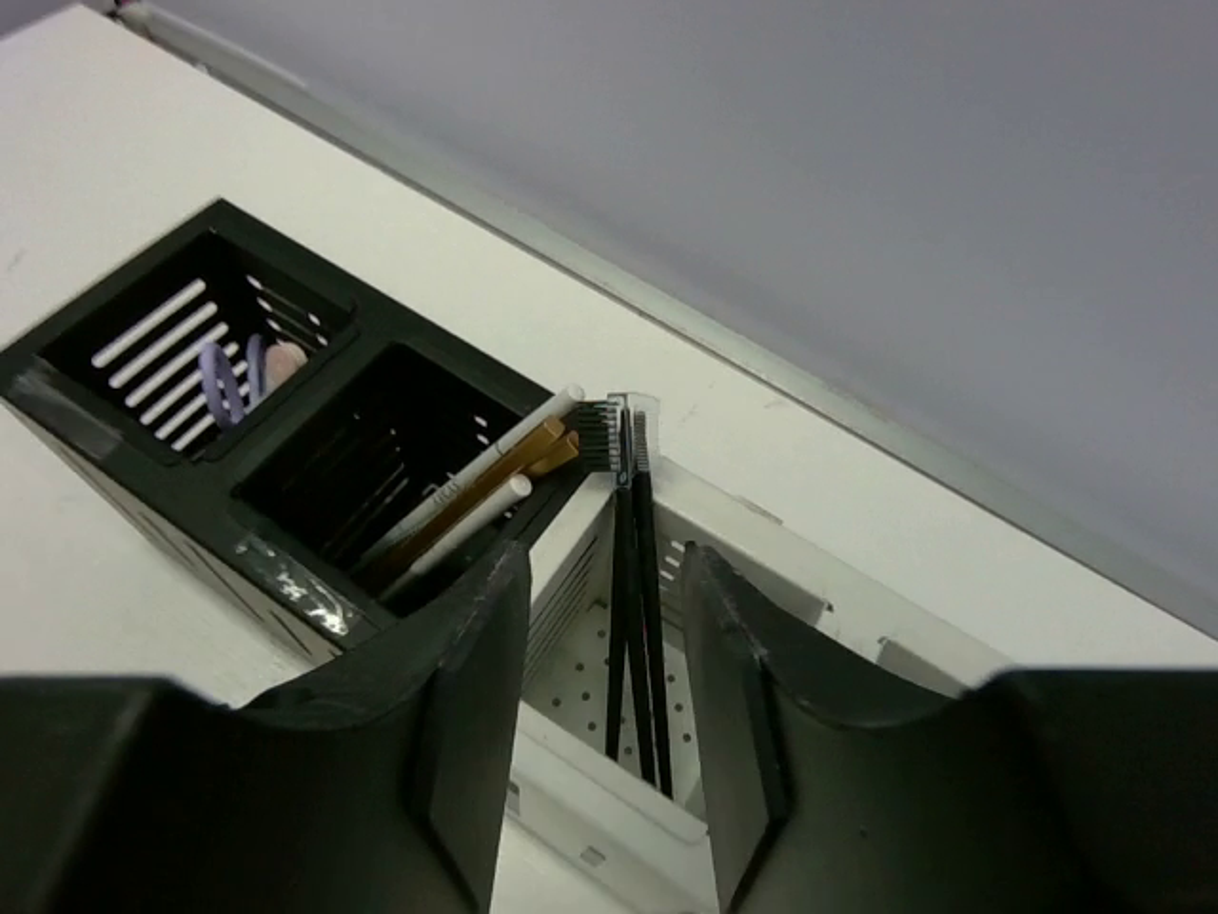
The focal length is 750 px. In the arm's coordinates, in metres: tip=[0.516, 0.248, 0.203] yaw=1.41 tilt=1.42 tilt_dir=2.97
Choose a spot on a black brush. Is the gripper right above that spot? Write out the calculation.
Black brush: pixel (644, 496)
Spot straight below the gripper: (559, 756)
Gap right in the image ≈ 0.018 m
Gap up in the image ≈ 0.053 m
Image right, in the arm's axes = (cos(yaw), sin(yaw)) = (cos(1.41), sin(1.41)) = (0.160, 0.987)
Image up, in the arm's axes = (-sin(yaw), cos(yaw)) = (-0.987, 0.160)
Move = gap right × image right + gap up × image up = 0.018 × (0.160, 0.987) + 0.053 × (-0.987, 0.160) = (-0.049, 0.026) m
Target = tip + move = (0.516, 0.248) + (-0.049, 0.026) = (0.467, 0.274) m
Length of the move = √((-0.049)² + 0.026²) = 0.055 m
Lined up (within 0.02 m)? 0.055 ≥ 0.02, so no
